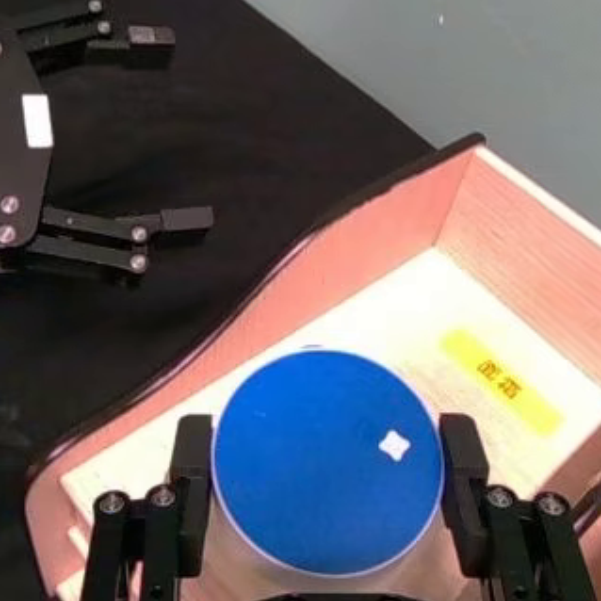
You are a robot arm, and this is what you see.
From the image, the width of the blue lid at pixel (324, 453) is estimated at 4.8 cm.
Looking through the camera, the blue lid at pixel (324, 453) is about 15.8 cm away.
